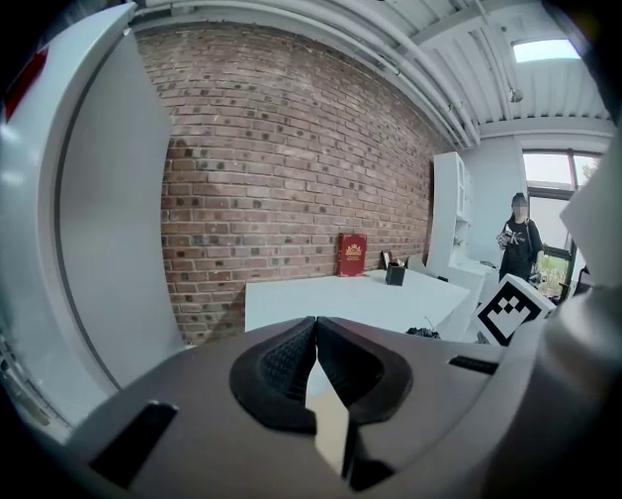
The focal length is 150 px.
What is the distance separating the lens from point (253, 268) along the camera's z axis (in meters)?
0.738

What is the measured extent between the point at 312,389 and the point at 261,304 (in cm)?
37.4

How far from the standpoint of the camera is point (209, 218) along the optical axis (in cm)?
60.6

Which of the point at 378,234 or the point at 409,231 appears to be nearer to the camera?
the point at 378,234

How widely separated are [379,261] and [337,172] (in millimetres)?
736

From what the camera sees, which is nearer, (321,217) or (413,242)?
(321,217)

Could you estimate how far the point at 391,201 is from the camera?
1.066m

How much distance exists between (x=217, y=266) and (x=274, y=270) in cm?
29.4

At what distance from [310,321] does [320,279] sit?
77.3 cm

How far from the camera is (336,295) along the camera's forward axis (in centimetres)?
68.1

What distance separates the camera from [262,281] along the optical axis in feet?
2.521

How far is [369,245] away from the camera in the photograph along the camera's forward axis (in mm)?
1044

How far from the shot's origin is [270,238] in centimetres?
74.6

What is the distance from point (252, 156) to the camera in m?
0.629

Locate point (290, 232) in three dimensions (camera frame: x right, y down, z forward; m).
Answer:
(-0.110, -0.092, 0.784)

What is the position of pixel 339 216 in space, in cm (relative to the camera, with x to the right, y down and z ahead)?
(17.6, -20.3, 89.5)

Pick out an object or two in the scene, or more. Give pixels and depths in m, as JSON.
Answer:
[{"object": "red book", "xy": [351, 254], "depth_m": 0.907}, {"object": "brick wall", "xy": [289, 163], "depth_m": 0.709}]

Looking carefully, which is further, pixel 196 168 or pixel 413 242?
pixel 413 242
